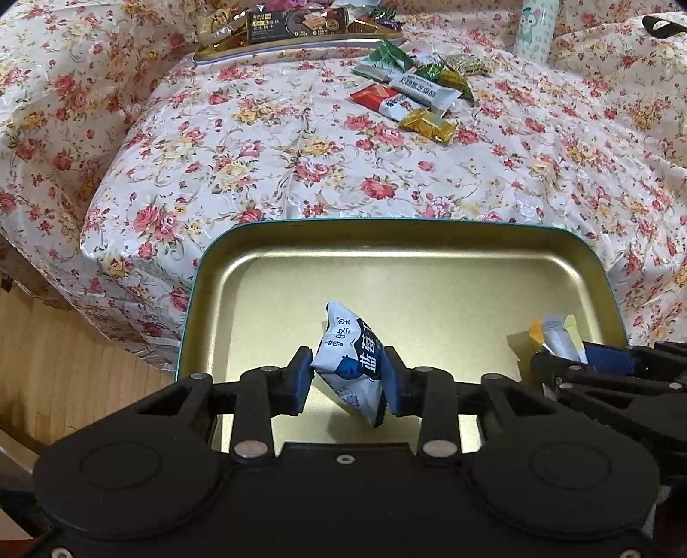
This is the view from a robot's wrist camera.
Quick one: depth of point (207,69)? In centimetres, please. Around 34.7cm.
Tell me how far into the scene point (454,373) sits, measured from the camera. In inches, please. Roughly 8.0in from the viewpoint.
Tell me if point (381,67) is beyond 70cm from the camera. no
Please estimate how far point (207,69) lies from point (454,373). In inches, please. Around 18.6in.
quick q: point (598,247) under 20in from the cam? yes
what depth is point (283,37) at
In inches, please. Close to 13.2in.
